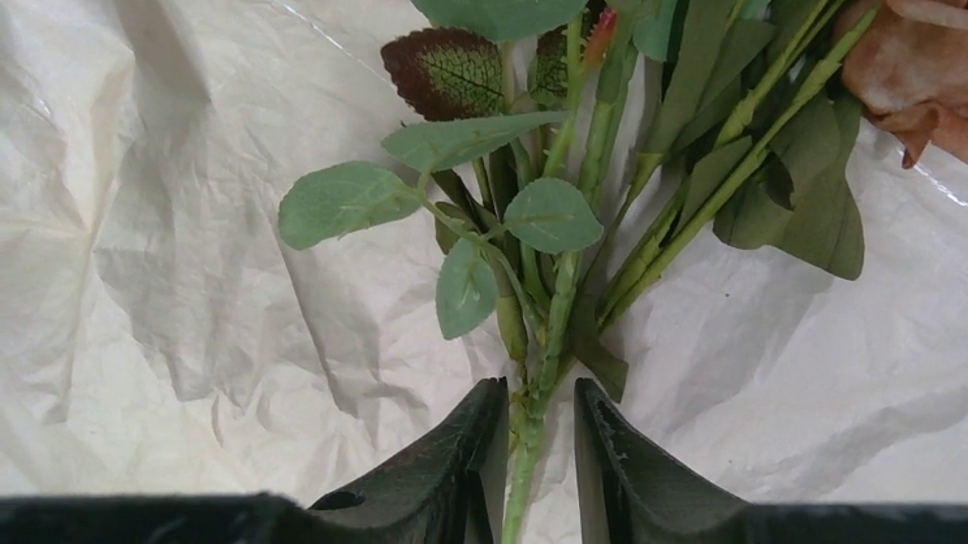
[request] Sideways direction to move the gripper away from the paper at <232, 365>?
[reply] right
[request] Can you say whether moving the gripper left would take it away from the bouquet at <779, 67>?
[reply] yes
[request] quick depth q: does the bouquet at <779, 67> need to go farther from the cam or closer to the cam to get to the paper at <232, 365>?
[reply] farther
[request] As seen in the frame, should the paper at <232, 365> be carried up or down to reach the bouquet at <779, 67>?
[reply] up
